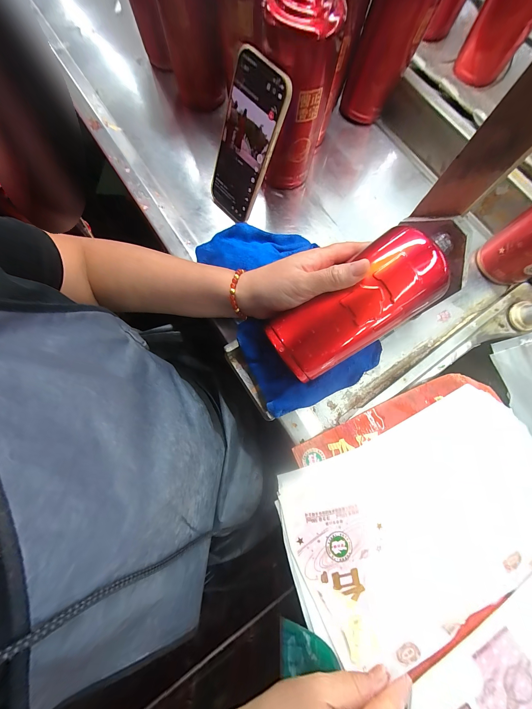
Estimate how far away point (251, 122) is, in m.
0.315
